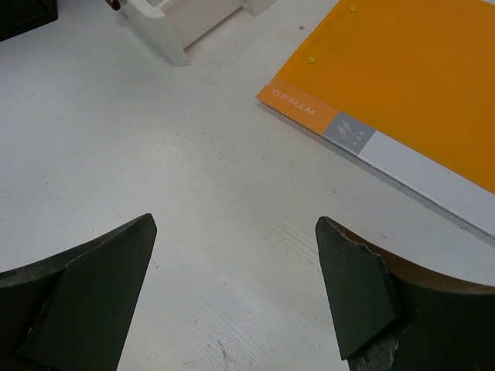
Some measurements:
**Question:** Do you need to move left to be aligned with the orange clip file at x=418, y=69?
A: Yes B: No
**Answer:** B

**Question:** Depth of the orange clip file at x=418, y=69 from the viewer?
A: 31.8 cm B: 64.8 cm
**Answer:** A

